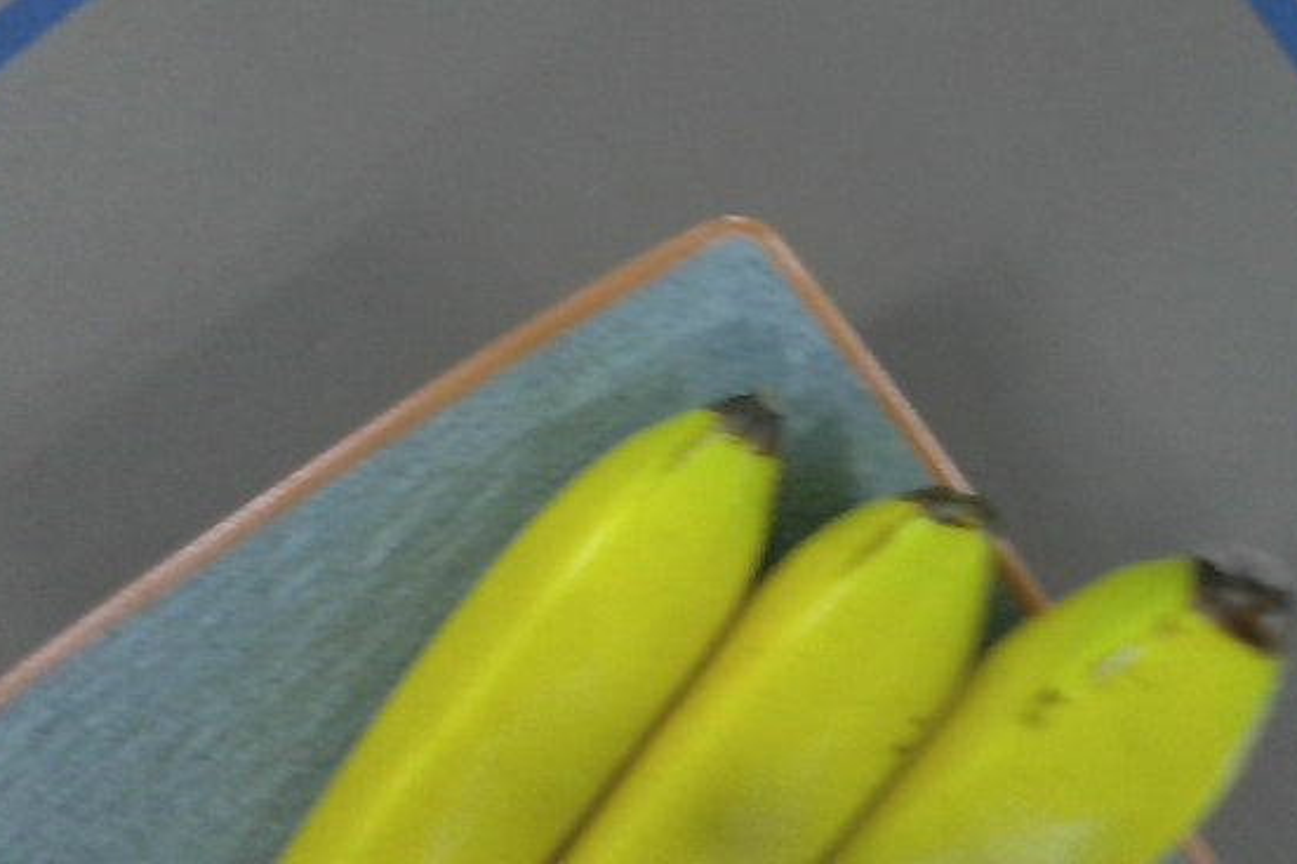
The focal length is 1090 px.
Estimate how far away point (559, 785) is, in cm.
15.8
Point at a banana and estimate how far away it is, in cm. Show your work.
Location: (549, 674)
Endpoints: (471, 592), (647, 729)
Apparent size = √((647 - 471)² + (729 - 592)²) = 223 px
Physical size ≈ 3.4 cm
Distance = focal length · physical size / apparent size = 1090 · 3.4 / 223 = 16.6 cm
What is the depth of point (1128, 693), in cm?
15.4
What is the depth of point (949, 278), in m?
0.250
